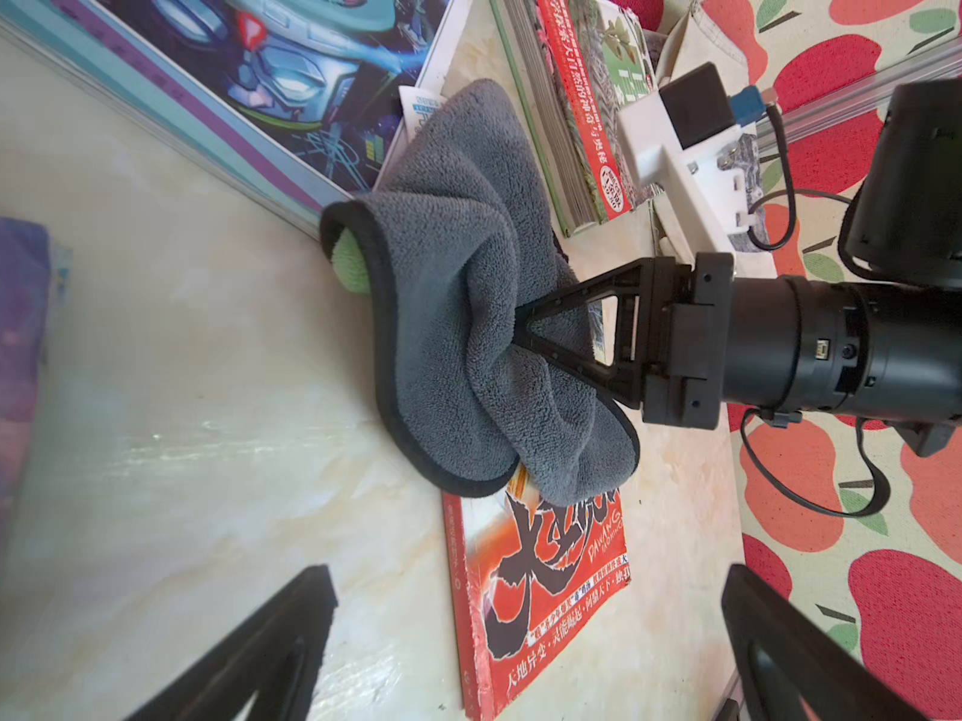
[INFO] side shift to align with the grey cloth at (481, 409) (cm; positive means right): -2.3
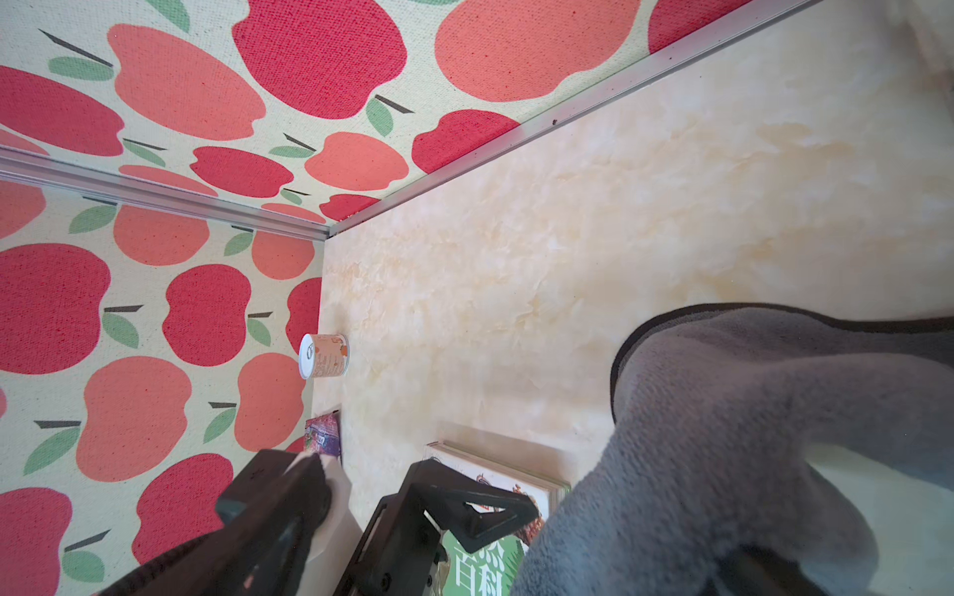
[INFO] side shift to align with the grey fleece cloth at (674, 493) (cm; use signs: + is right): 4.7
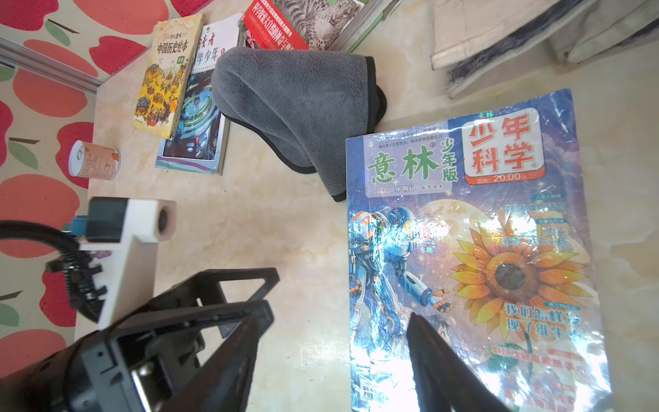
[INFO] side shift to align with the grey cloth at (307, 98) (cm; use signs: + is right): -2.4
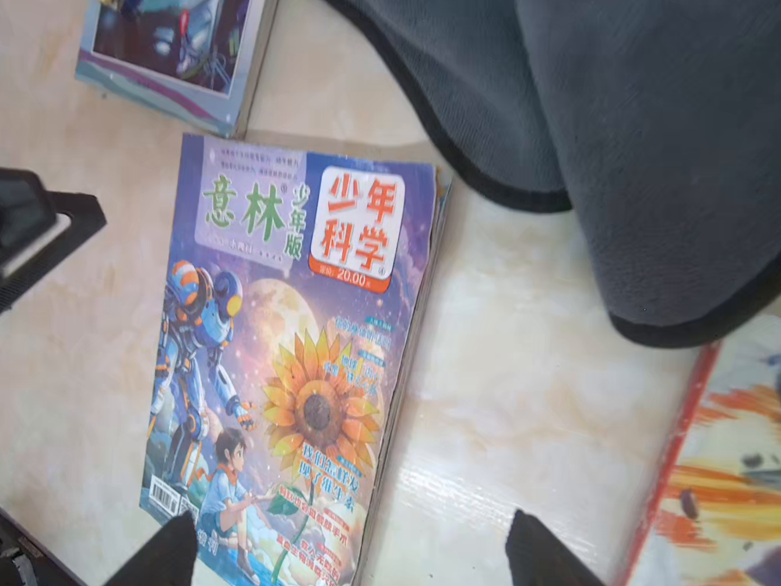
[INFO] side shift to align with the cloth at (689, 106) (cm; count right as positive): 11.1
